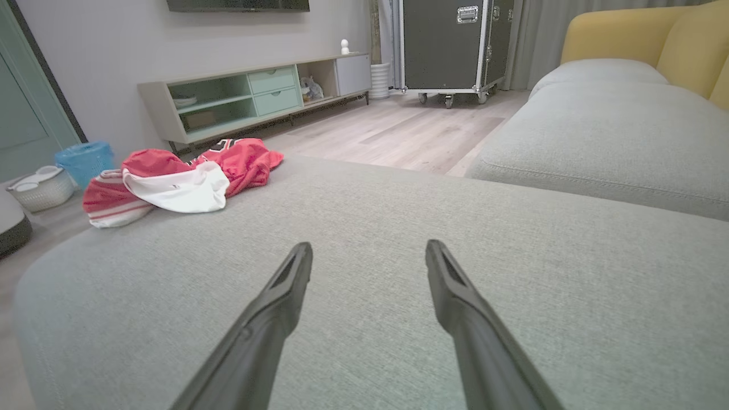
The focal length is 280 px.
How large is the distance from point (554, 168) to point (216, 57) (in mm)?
2400

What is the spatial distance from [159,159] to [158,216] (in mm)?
88

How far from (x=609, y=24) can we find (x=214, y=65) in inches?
111.75

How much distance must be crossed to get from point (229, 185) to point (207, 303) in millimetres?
220

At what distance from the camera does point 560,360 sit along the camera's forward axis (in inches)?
6.43

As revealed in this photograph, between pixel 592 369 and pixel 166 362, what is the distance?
0.286 m

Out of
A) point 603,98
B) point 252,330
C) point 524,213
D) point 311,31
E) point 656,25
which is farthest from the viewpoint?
point 311,31

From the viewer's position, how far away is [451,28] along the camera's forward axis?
2199 mm

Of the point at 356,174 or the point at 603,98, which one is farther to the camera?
the point at 603,98

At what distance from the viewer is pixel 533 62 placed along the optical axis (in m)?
2.891

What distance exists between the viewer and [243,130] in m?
2.400

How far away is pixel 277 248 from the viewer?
29.2 centimetres

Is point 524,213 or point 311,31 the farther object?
point 311,31

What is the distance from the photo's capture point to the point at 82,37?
1.449 metres

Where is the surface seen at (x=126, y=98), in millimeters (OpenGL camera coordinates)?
(-1488, 806, -1696)

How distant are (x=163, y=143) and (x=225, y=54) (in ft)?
2.680

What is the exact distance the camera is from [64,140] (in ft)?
5.198

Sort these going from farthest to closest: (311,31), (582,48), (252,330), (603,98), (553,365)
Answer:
(311,31)
(582,48)
(603,98)
(553,365)
(252,330)

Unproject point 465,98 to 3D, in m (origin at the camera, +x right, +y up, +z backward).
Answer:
(0.970, 1.241, -2.683)

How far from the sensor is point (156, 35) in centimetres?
171.6

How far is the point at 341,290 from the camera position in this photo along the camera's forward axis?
0.232m

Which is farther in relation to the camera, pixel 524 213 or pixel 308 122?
pixel 308 122

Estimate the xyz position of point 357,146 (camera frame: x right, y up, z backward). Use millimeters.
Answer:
(-45, 531, -1837)
